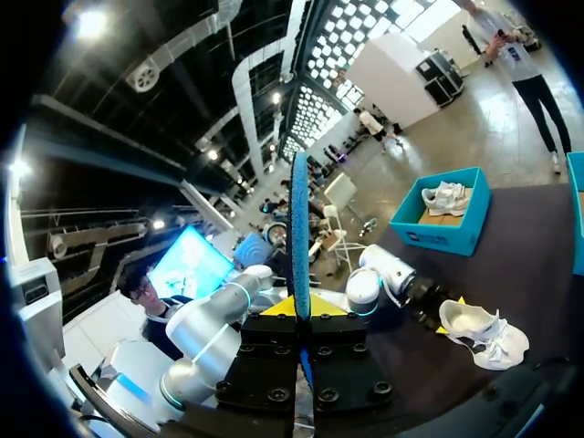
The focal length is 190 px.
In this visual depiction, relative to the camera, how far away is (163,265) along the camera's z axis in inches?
60.72

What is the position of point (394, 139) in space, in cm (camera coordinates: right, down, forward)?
(281.3, -267.5, 514.0)

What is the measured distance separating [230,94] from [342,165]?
4926mm

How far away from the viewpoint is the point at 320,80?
5975 millimetres

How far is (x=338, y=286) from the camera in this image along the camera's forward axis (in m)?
2.44

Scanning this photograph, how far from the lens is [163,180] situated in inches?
187.09

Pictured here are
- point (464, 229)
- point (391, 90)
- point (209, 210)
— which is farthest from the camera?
point (209, 210)

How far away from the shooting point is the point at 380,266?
0.55 meters

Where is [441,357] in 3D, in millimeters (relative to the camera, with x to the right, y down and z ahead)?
(357, 348, 314)

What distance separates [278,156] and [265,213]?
4.88 m

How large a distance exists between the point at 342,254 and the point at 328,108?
259.52 inches

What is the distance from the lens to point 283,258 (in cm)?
270.3

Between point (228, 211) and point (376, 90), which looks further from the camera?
point (228, 211)

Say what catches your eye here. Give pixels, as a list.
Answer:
- insole (301, 229)
- table (538, 265)

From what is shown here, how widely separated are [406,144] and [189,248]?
5051mm

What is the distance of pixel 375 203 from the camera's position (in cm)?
337.2

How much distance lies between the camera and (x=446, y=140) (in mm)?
2562

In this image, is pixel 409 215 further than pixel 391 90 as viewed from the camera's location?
No
